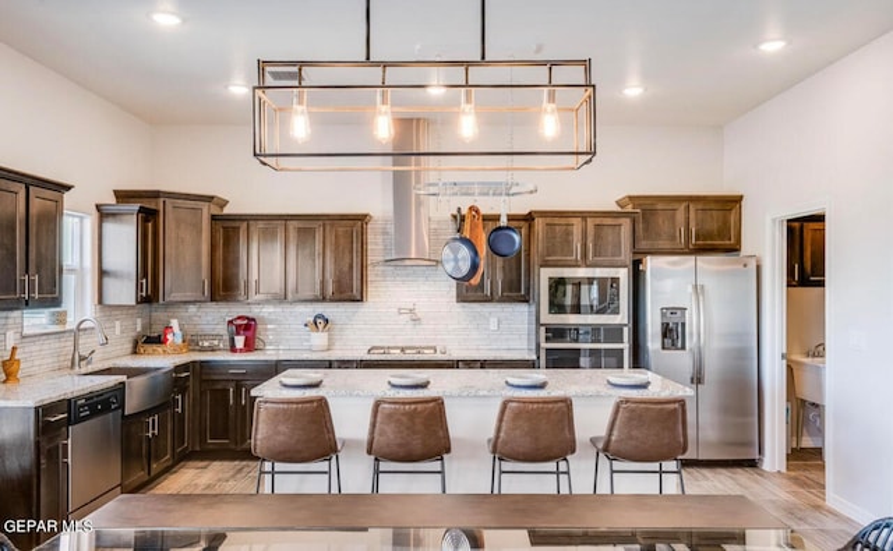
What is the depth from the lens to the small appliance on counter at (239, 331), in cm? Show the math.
Opposite edges: (241, 314), (241, 352)
True size parallel to the image plane ≈ 36.1 cm
Size in pixels = 352 - 314 = 38 px
Focal length ≈ 590 px
Depth = focal length * true size / size in pixels = 590 * 36.1 / 38 = 560.5 cm
